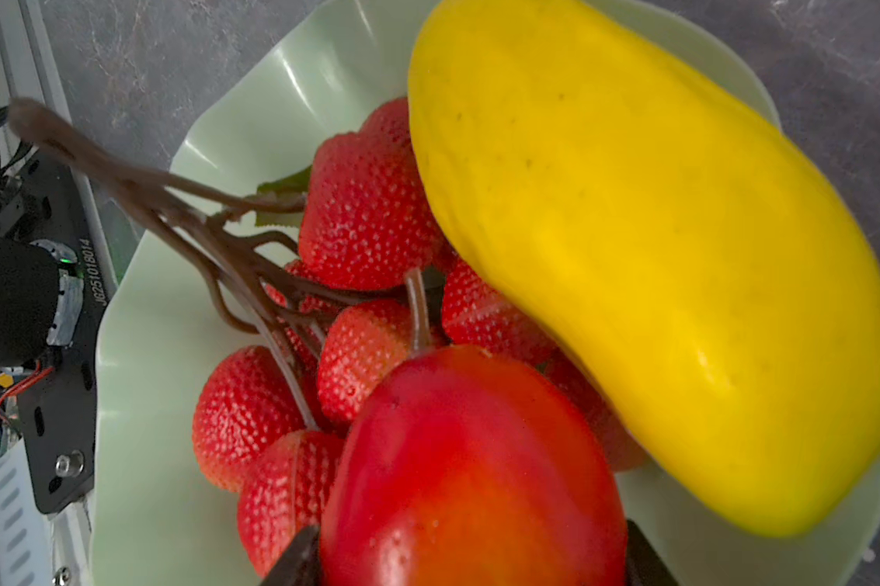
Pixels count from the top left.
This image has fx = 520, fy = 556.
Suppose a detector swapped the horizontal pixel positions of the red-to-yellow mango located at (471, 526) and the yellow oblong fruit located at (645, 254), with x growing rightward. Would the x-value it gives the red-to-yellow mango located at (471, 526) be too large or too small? Too large.
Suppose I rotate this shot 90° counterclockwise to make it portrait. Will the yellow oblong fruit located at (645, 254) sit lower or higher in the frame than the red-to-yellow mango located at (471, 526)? Higher.
